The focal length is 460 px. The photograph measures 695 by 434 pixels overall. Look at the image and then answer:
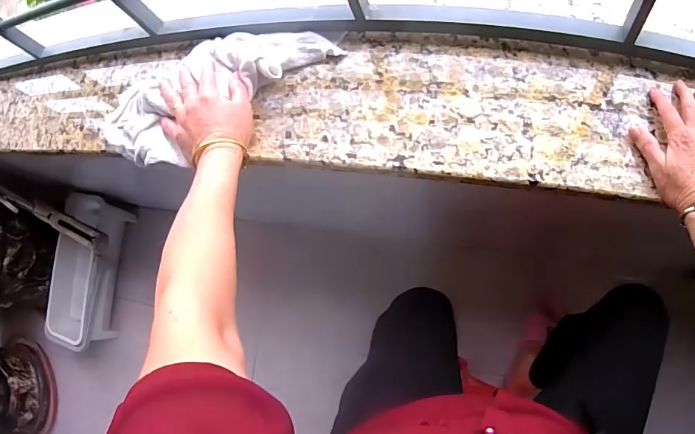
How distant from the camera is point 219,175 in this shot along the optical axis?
0.445 meters

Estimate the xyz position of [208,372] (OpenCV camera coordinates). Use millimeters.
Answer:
(-85, 93, 256)

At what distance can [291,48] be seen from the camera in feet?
1.707

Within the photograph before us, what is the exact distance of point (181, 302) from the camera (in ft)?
1.041

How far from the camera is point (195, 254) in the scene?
0.357 meters

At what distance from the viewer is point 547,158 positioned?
0.434 m

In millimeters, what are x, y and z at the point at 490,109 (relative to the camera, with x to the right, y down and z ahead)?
(151, -116, 460)

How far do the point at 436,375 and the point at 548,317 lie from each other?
0.471m

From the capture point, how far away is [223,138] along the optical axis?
49.2cm

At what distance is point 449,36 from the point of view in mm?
489

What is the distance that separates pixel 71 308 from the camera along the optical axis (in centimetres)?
119.3

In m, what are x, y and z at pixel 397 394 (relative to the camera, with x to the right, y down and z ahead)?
(0.067, 0.240, 0.582)

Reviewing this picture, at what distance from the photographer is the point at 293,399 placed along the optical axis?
1.101 metres
